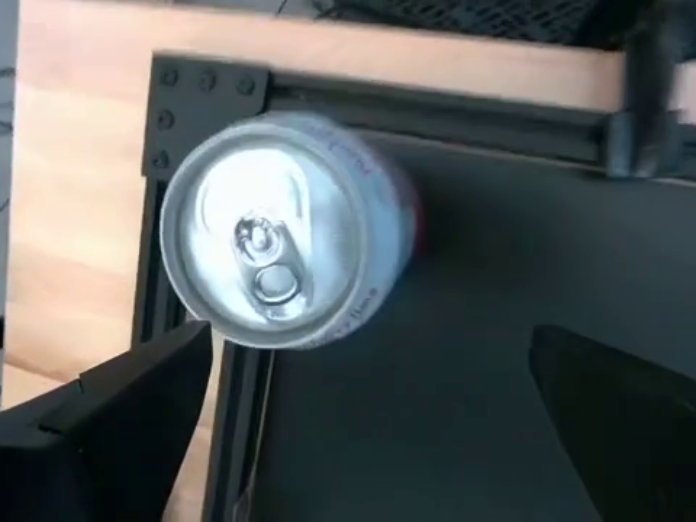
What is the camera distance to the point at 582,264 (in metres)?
0.22

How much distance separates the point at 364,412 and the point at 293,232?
16.4cm

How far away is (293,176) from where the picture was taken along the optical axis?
111 millimetres

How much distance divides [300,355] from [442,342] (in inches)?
2.96

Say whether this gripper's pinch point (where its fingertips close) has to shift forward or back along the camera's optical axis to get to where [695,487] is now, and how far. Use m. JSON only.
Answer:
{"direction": "back", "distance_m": 0.044}

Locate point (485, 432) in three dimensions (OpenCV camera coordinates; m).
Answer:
(0.069, 0.087, 0.238)

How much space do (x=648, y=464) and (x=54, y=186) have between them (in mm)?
303

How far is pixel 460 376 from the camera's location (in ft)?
0.78

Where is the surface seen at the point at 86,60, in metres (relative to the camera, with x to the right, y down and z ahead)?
(-0.145, -0.111, 0.254)

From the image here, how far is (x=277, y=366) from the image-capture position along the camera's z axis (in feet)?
0.84

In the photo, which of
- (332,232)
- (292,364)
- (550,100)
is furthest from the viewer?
(292,364)

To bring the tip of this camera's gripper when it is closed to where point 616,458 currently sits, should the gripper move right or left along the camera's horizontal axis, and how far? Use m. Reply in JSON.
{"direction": "right", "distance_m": 0.040}

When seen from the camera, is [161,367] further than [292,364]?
No

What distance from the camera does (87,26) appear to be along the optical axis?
0.824 ft

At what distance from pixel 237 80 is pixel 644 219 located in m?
0.19

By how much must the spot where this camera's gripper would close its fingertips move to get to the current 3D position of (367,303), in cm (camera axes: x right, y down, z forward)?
(-0.1, -0.9, 1.2)

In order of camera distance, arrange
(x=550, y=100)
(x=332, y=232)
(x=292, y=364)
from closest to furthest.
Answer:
(x=332, y=232) → (x=550, y=100) → (x=292, y=364)

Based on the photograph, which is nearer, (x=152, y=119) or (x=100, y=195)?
(x=152, y=119)

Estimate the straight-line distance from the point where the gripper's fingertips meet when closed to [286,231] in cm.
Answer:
3.4

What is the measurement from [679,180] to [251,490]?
264 millimetres

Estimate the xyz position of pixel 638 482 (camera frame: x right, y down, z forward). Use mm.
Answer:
(46, 35, 76)

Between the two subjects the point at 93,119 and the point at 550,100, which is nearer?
the point at 550,100

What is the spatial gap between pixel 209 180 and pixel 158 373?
0.05m

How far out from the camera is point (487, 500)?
0.24m

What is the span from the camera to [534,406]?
0.758 feet

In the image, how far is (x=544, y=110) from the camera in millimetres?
195

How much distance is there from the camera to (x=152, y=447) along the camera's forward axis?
0.08 metres
